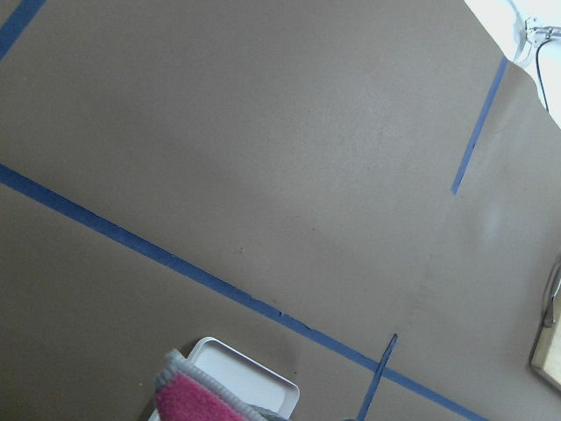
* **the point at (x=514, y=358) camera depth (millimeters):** 520
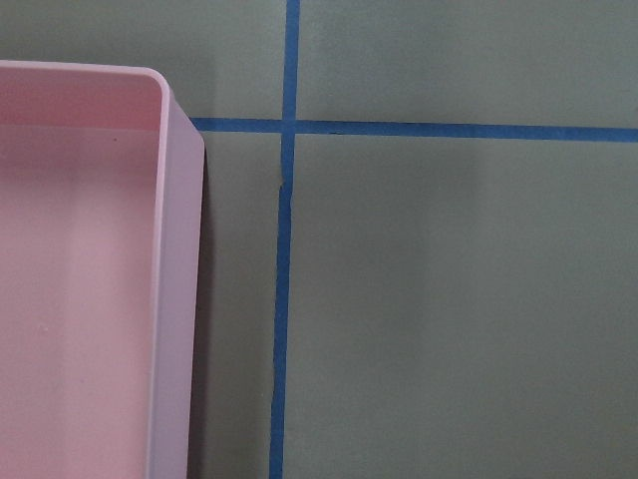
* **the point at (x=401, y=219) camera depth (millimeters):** 350
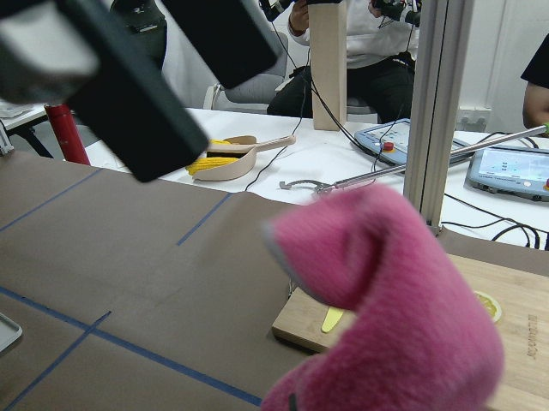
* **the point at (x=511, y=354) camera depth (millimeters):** 474
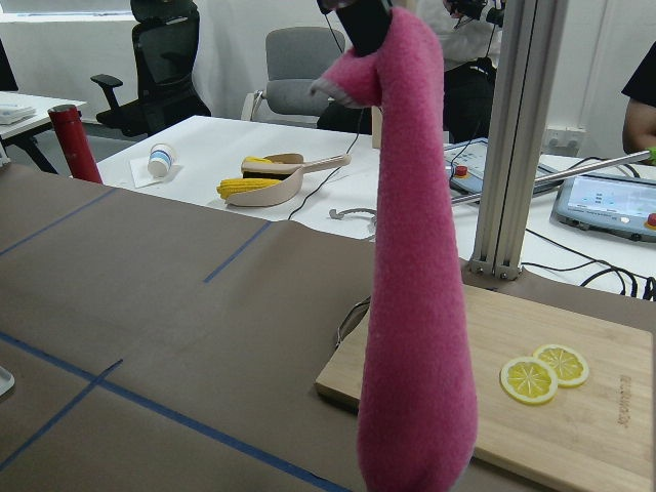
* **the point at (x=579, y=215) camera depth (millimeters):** 968
